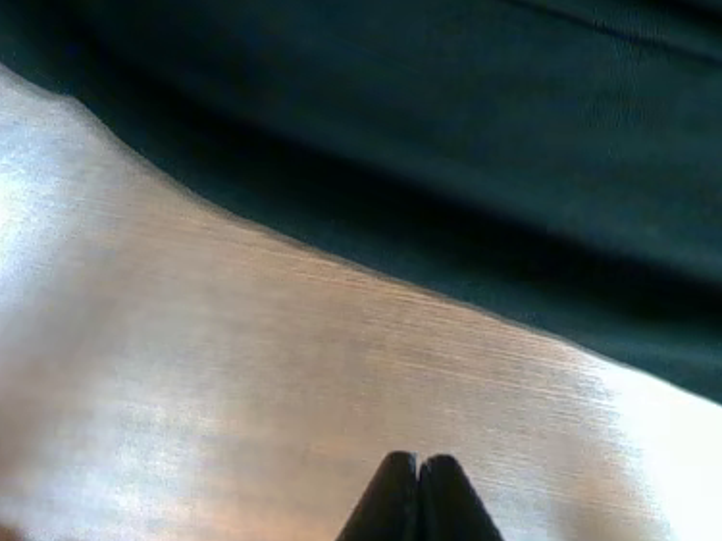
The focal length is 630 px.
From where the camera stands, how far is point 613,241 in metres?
0.201

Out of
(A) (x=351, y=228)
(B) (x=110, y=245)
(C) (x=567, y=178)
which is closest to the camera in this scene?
(C) (x=567, y=178)

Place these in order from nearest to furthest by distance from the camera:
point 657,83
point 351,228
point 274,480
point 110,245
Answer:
point 657,83 < point 351,228 < point 110,245 < point 274,480

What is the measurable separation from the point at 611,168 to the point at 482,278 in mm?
57

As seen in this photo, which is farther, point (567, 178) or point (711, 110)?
point (567, 178)

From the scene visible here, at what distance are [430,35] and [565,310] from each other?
10.4 cm

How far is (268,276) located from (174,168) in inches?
2.03

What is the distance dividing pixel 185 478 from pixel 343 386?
110mm

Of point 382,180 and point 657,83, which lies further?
point 382,180

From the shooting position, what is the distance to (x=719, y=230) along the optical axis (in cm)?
19.1

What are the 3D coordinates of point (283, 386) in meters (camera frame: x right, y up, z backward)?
(-0.032, -0.049, -0.270)

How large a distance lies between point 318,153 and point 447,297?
0.226 ft

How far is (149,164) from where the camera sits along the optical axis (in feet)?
0.737

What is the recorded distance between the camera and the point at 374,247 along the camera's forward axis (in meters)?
0.219

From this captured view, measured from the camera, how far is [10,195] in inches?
9.62

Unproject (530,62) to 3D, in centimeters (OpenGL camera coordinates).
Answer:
(5.0, 6.1, -17.7)

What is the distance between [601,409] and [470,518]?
194mm

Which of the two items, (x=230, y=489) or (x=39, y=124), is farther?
(x=230, y=489)

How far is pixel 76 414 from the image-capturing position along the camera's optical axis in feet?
1.007

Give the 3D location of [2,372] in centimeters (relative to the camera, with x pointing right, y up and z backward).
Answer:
(-16.2, -4.6, -30.1)

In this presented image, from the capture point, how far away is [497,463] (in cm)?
27.0

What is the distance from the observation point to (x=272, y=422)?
0.930 feet

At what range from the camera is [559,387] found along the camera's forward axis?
0.241 m
